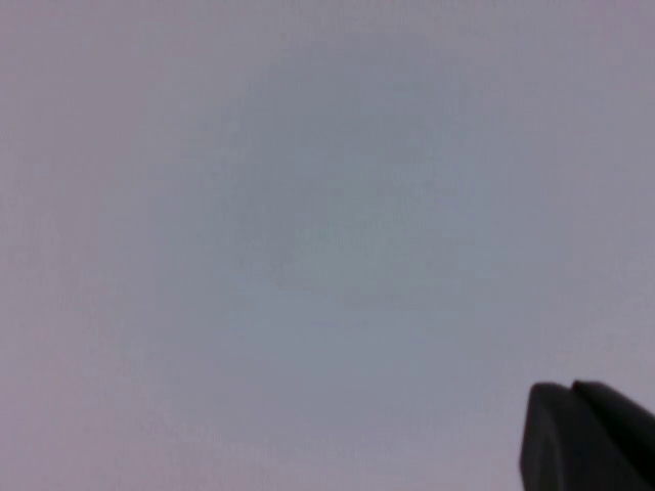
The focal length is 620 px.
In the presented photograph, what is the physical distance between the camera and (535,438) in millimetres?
112

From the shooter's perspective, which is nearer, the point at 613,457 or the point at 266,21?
the point at 613,457

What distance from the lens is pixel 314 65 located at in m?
0.327

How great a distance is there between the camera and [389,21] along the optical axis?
322mm

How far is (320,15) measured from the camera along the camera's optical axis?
1.069 feet

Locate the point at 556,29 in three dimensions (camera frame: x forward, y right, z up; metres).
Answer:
(0.313, 0.115, 0.115)

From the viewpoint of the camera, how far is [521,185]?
12.50 inches

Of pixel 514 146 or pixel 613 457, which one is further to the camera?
pixel 514 146

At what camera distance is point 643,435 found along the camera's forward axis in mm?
93

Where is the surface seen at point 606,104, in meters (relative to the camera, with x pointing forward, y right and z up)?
(0.312, 0.140, 0.077)

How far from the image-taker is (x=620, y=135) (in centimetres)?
31.2

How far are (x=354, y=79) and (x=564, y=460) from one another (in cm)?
26.6

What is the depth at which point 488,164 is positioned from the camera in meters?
0.319

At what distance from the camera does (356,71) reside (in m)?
0.325

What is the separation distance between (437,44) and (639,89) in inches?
4.00

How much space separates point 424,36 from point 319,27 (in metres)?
0.054

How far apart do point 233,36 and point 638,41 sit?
0.671 ft

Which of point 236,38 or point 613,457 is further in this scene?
point 236,38

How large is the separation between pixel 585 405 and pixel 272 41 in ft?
0.902

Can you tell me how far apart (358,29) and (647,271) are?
0.191 m

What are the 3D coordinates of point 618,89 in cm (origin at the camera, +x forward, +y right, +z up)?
(31.1, 14.6, 8.4)
